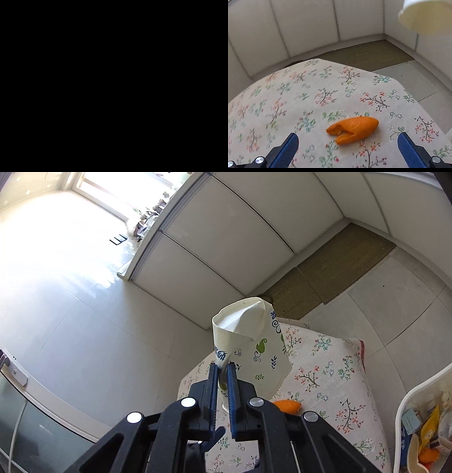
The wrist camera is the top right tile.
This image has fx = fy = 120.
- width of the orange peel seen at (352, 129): 1.5 inches.
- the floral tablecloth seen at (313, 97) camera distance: 10.2 inches.
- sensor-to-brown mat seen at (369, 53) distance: 33.5 inches.
